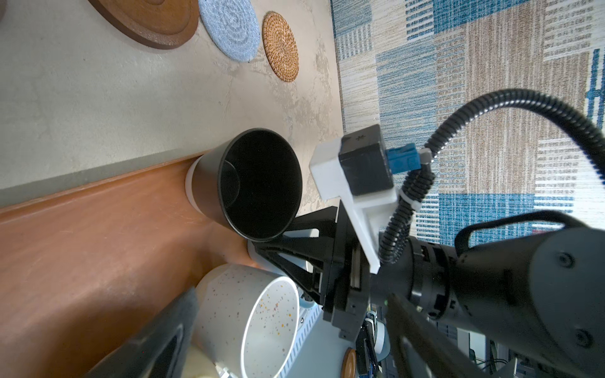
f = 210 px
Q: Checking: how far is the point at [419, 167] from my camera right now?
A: The depth is 0.125 metres.
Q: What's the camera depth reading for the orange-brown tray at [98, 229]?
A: Roughly 0.169 metres.
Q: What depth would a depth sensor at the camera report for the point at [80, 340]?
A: Around 0.159 metres.
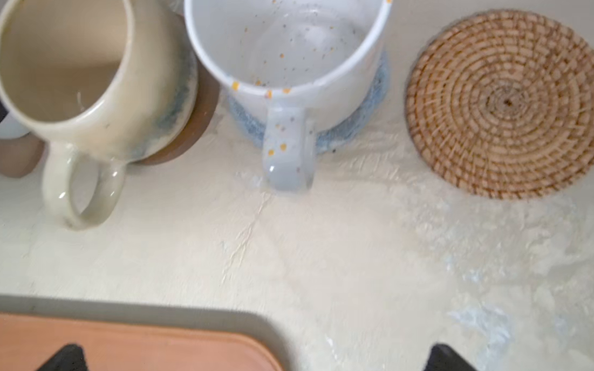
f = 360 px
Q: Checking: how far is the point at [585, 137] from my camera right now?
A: The depth is 0.221 metres.
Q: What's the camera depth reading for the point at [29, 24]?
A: Roughly 0.185 metres.
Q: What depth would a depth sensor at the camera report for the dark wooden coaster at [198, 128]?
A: Around 0.248 metres.
